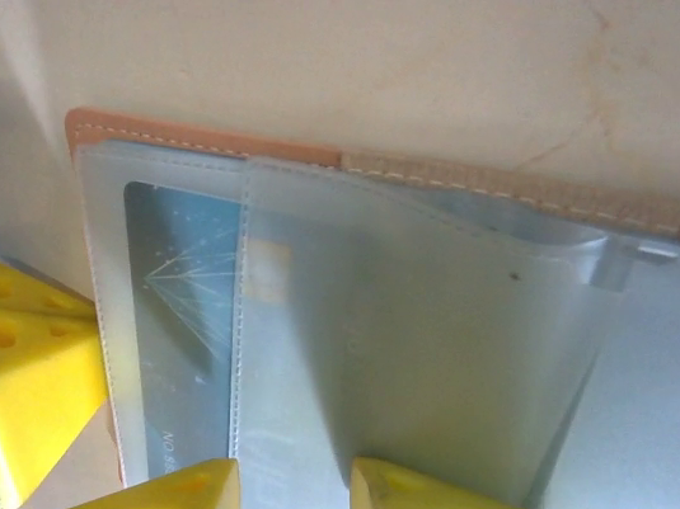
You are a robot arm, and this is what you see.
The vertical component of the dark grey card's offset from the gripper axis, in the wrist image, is two centimetres up.
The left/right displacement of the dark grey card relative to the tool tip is two centimetres left.
